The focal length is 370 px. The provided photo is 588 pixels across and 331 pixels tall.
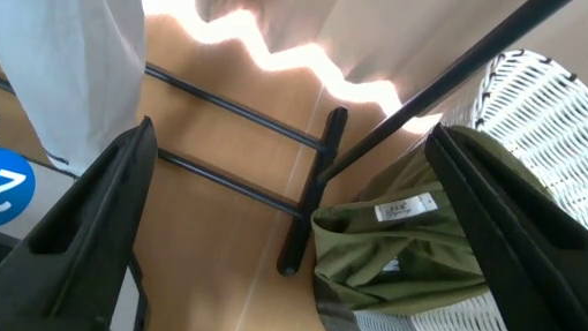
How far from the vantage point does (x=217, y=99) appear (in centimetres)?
81.6

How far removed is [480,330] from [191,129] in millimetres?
618

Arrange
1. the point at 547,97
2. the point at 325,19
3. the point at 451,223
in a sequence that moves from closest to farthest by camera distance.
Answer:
the point at 451,223, the point at 547,97, the point at 325,19

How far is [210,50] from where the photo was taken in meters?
0.840

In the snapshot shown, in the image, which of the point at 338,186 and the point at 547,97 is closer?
the point at 547,97

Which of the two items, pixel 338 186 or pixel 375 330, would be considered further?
pixel 338 186

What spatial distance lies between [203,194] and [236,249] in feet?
0.433

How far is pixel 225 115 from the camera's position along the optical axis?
0.816 m

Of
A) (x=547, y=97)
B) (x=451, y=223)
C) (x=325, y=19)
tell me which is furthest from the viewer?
(x=325, y=19)

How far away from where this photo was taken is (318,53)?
850 mm

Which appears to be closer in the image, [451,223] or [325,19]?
[451,223]

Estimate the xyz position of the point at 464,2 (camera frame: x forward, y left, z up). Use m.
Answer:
(0.627, -0.280, 0.269)

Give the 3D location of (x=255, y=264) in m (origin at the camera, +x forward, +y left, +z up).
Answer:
(0.762, 0.079, -0.202)

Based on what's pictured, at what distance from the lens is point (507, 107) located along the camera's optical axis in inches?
21.05

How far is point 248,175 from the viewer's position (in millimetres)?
802

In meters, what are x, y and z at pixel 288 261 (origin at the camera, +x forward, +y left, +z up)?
(0.759, 0.011, -0.193)

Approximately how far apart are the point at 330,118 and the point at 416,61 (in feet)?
0.717

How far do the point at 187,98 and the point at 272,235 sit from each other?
1.142 ft

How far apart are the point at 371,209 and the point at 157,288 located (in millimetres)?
495

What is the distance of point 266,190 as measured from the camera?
804mm

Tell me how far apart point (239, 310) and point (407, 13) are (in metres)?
0.640

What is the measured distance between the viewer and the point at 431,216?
1.089 feet

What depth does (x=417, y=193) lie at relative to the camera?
33.5cm
